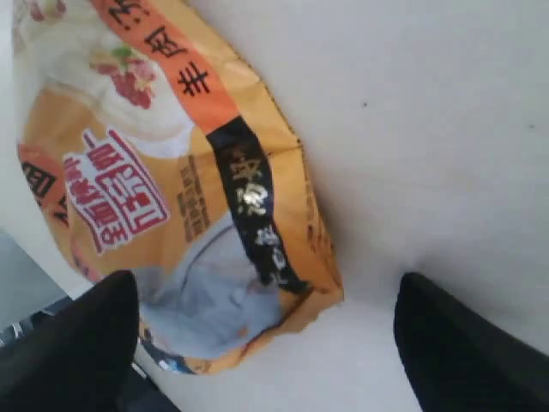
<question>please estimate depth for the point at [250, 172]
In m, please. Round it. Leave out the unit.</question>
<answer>0.13</answer>
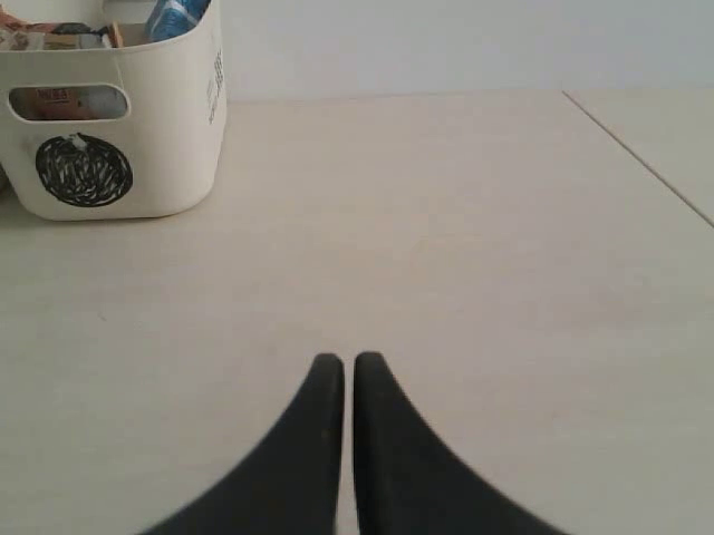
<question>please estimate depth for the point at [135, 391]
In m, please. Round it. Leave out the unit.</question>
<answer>0.32</answer>
